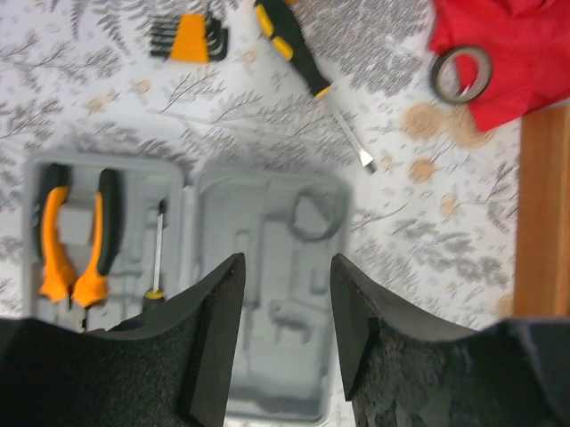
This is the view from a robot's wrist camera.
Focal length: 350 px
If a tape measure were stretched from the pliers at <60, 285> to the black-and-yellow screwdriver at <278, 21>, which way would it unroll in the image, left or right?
Right
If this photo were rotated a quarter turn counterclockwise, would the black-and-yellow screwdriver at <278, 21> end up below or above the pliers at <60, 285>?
Above
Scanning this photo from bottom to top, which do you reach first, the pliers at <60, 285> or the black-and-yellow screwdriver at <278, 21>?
The pliers
